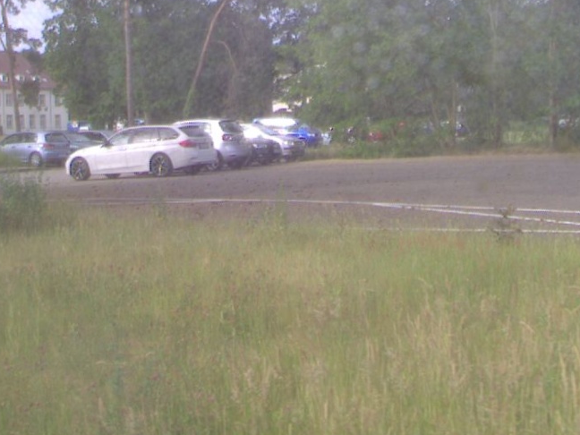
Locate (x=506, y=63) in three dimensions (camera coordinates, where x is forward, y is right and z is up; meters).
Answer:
(26.34, 6.32, 4.37)

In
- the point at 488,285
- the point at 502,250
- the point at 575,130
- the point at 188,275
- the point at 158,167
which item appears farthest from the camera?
the point at 575,130

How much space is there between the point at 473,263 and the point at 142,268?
241 cm

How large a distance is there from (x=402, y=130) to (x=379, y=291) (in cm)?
2400

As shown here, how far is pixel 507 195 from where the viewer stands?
13.8 metres

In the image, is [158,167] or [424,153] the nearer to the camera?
[158,167]

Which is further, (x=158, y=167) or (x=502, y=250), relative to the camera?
(x=158, y=167)

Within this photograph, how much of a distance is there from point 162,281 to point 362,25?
76.6ft

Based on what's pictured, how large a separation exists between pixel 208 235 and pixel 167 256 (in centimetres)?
172

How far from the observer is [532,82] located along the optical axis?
31590 millimetres

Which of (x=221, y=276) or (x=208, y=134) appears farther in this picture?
(x=208, y=134)

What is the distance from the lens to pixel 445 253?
251 inches

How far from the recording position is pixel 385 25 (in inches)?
1158

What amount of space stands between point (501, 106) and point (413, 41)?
3686mm

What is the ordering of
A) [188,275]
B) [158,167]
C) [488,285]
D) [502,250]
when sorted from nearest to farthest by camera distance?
[488,285] → [188,275] → [502,250] → [158,167]

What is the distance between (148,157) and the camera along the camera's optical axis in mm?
24058

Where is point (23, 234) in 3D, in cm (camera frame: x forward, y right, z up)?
(880, -272, -18)

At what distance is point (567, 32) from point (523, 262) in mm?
20571

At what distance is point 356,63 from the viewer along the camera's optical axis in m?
29.0

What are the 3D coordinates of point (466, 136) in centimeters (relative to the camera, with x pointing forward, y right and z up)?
(3186, 623, 279)

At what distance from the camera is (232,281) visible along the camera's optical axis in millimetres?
6364

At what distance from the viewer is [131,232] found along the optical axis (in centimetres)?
850

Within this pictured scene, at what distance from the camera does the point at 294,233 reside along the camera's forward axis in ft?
28.4
